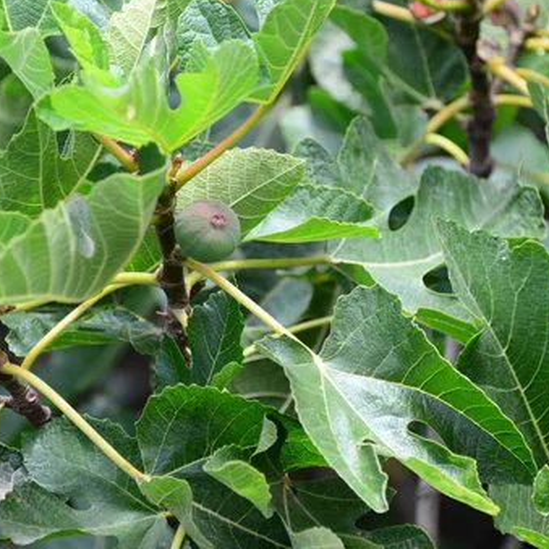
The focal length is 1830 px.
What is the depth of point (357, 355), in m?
1.135
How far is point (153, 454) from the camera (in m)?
1.146
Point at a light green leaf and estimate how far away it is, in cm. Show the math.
Location: (413, 392)
Opposite edges: (274, 337), (510, 480)
Size in pixels = √((510 - 274)² + (480 - 337)²) = 276 px
Real size ≈ 17.0 cm
Depth = focal length · real size / size in pixels = 1830 · 17.0 / 276 = 112.7 cm
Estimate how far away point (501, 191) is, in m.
1.365
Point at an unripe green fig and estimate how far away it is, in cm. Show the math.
Location: (208, 230)
Opposite edges: (177, 227), (238, 235)
Size in pixels = √((238 - 177)² + (235 - 227)²) = 62 px
Real size ≈ 3.8 cm
Depth = focal length · real size / size in pixels = 1830 · 3.8 / 62 = 112.2 cm
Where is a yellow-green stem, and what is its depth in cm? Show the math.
Location: (75, 420)
Opposite edges: (8, 363), (143, 480)
Size in pixels = √((143 - 8)² + (480 - 363)²) = 179 px
Real size ≈ 11.1 cm
Depth = focal length · real size / size in pixels = 1830 · 11.1 / 179 = 113.5 cm
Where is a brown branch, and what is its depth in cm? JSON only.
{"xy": [476, 81], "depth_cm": 149.3}
